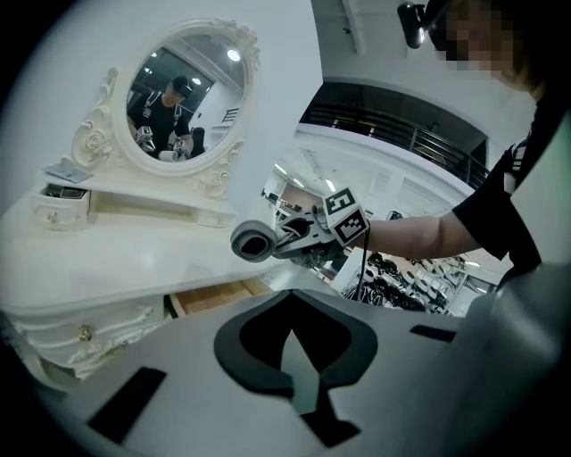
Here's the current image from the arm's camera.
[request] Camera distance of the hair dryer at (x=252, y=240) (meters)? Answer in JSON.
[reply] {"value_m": 0.191}
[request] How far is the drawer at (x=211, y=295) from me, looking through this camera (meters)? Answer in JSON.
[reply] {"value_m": 0.397}
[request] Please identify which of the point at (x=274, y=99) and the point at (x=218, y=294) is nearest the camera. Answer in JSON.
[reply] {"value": "point at (x=218, y=294)"}
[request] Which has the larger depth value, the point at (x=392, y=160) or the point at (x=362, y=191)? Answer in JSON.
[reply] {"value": "point at (x=362, y=191)"}
